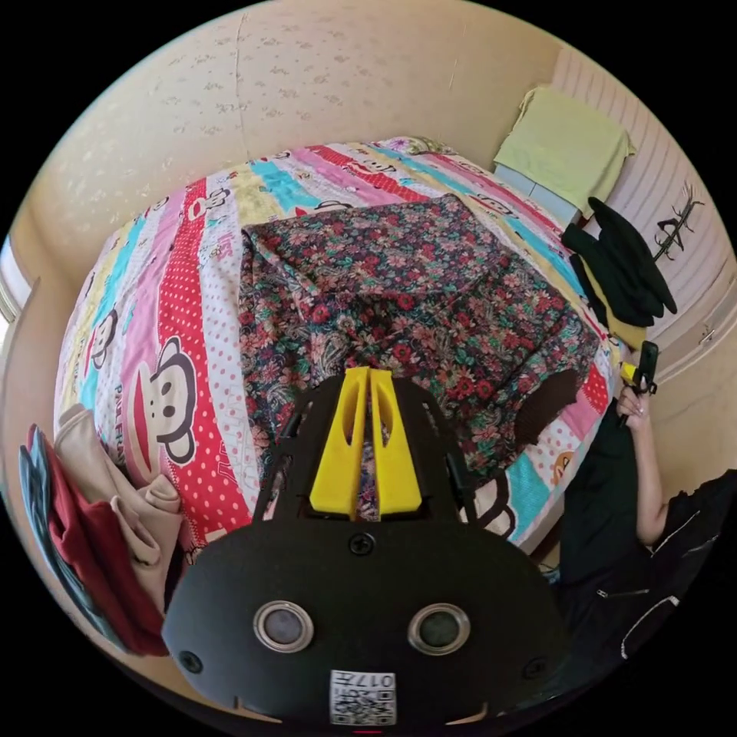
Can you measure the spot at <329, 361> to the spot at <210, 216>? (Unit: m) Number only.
0.620
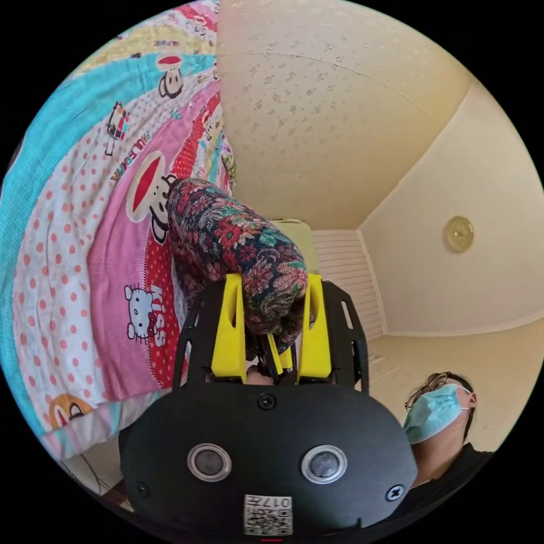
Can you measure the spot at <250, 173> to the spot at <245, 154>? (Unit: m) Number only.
0.223
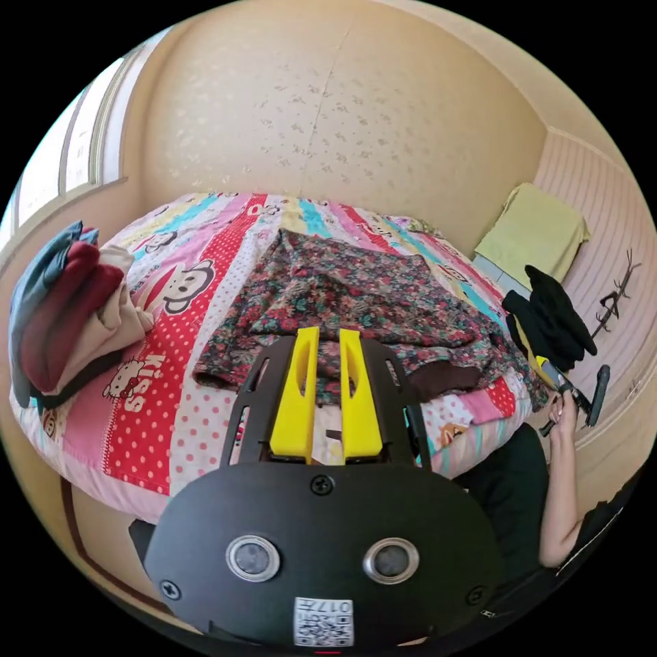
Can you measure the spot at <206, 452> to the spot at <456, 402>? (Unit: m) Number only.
0.348
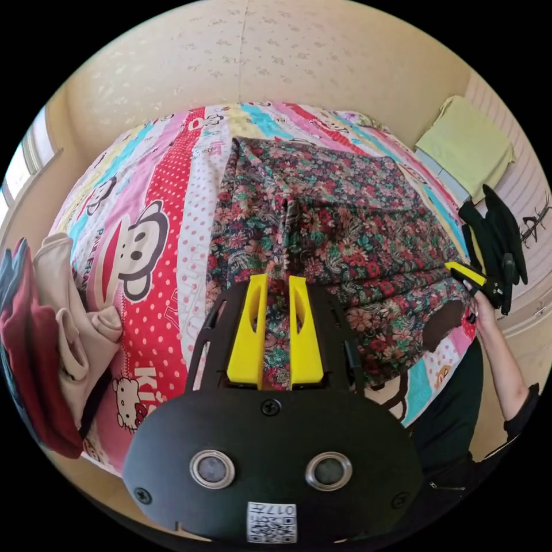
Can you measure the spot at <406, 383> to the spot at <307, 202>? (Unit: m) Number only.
0.288
